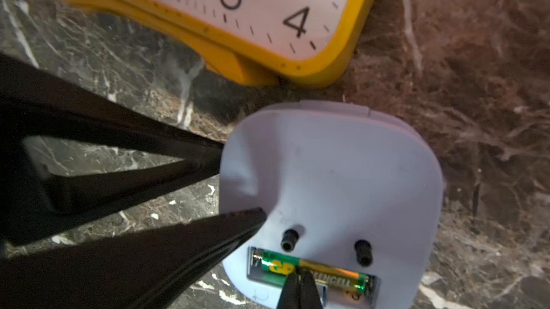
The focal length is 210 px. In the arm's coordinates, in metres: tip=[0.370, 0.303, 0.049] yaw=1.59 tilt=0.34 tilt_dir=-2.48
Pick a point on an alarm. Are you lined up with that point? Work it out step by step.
Alarm: at (340, 180)
Spot straight below the gripper: (310, 236)
Offset right in the image ~ 0.016 m
Offset up in the image ~ 0.047 m
Image right, in the arm's axes = (cos(yaw), sin(yaw)) = (cos(1.59), sin(1.59)) = (-0.019, 1.000)
Image up, in the arm's axes = (-sin(yaw), cos(yaw)) = (-1.000, -0.019)
Move = offset right * image right + offset up * image up = 0.016 * (-0.019, 1.000) + 0.047 * (-1.000, -0.019) = (-0.047, 0.015) m
Goal = tip + move = (0.370, 0.303) + (-0.047, 0.015) = (0.323, 0.318) m
Length of the move = sqrt((-0.047)**2 + 0.015**2) = 0.049 m
Lined up (within 0.02 m)? 0.049 >= 0.02, so no
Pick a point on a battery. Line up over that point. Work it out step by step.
Battery: at (336, 276)
Spot straight below the gripper: (310, 236)
Offset right in the image ~ 0.017 m
Offset up in the image ~ 0.005 m (measured parallel to the ground, though from here the point appears below the landing spot)
Image right, in the arm's axes = (cos(yaw), sin(yaw)) = (cos(1.59), sin(1.59)) = (-0.019, 1.000)
Image up, in the arm's axes = (-sin(yaw), cos(yaw)) = (-1.000, -0.019)
Move = offset right * image right + offset up * image up = 0.017 * (-0.019, 1.000) + 0.005 * (-1.000, -0.019) = (-0.005, 0.017) m
Goal = tip + move = (0.370, 0.303) + (-0.005, 0.017) = (0.365, 0.320) m
Length of the move = sqrt((-0.005)**2 + 0.017**2) = 0.018 m
Lined up already (within 0.02 m)? 0.018 < 0.02, so yes
